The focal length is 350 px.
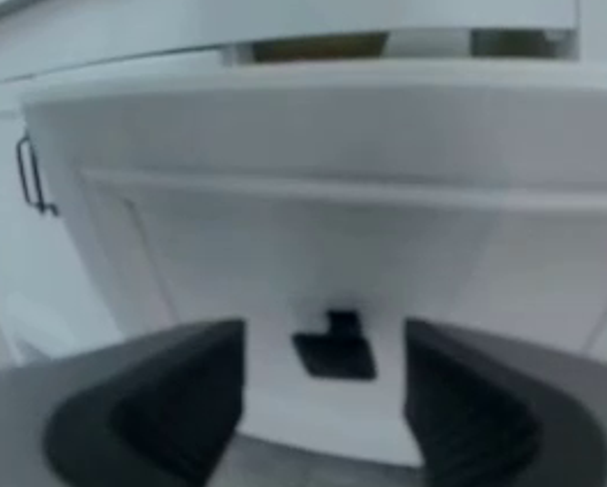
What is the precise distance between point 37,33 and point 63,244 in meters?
0.283

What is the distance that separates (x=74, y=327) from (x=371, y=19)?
60.1 cm

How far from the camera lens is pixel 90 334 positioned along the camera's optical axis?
0.504 m

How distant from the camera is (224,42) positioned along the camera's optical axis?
25.8 cm

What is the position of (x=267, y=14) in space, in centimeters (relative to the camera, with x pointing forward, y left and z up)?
(23.7, 3.0, 18.1)

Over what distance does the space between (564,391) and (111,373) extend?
8.9 cm

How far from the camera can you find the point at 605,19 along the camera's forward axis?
0.536ft

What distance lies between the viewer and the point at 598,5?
16.1 cm

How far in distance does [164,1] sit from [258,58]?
0.106m

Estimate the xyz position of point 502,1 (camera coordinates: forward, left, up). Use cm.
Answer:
(18.4, -14.3, 16.4)

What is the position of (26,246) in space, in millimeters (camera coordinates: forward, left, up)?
(481, 441, -26)

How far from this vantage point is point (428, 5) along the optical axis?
0.657ft

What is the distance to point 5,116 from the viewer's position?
1.271ft

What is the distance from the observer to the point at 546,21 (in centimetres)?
18.0

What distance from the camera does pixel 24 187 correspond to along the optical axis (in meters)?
0.394

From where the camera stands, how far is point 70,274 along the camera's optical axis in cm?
46.1
